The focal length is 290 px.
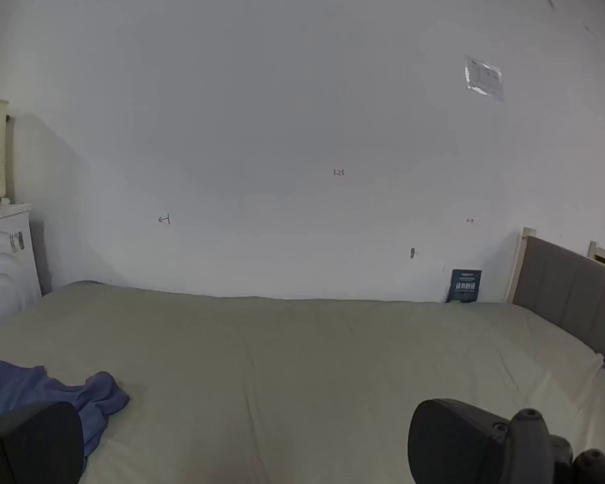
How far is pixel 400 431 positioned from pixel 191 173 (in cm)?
99.7

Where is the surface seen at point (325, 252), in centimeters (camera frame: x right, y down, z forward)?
(8.9, 3.8, 109.2)

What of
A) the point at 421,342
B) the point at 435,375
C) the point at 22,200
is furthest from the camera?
the point at 22,200

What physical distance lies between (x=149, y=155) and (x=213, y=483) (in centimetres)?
103.6

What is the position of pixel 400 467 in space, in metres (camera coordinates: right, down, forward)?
(0.184, 0.368, 0.376)

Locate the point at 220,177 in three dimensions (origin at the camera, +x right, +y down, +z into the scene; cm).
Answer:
(-28.8, -23.4, 99.5)

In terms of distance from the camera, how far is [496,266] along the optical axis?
1.20 m

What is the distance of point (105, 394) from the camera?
39.9 cm

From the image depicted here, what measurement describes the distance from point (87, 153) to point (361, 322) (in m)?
1.21

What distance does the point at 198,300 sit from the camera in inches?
37.13

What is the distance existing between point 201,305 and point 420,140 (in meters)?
1.01

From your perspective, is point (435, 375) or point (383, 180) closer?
point (435, 375)

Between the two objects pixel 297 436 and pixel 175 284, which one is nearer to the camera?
pixel 297 436

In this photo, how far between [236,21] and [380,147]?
0.72 meters

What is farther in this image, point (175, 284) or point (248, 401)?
point (175, 284)

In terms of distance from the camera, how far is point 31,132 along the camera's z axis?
0.84 m

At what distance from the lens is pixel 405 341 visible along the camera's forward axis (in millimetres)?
794

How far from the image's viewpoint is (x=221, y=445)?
39.0 centimetres

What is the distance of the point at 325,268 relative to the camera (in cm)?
110.5

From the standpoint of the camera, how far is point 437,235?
113.9 centimetres

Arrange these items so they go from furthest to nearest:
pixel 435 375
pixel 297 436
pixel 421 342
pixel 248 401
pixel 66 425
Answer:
pixel 421 342 → pixel 435 375 → pixel 248 401 → pixel 297 436 → pixel 66 425

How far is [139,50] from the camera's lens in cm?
84.6

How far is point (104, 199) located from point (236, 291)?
65.4 centimetres
